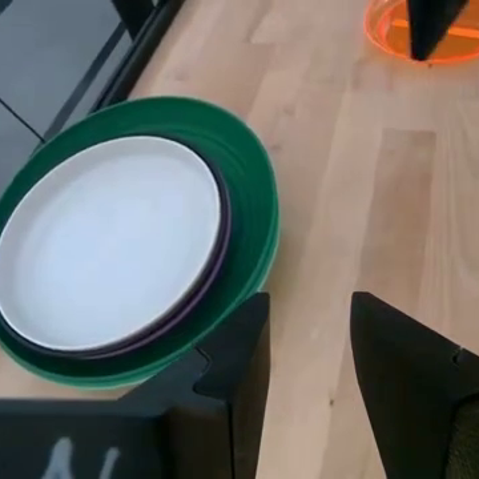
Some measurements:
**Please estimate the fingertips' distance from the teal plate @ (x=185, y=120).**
0.324 meters

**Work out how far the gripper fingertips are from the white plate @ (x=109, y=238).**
0.276 meters

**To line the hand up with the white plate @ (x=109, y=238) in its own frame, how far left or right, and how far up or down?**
left: 0.141 meters, then down: 0.059 meters

